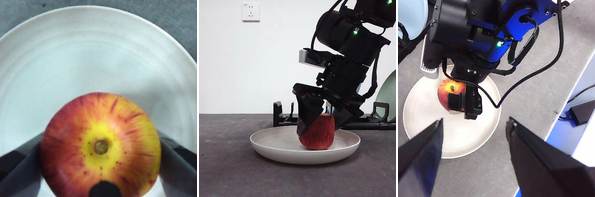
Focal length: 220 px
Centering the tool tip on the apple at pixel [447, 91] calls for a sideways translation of 0.050 metres left.
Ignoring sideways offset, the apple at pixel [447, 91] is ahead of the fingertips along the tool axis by 0.243 metres.
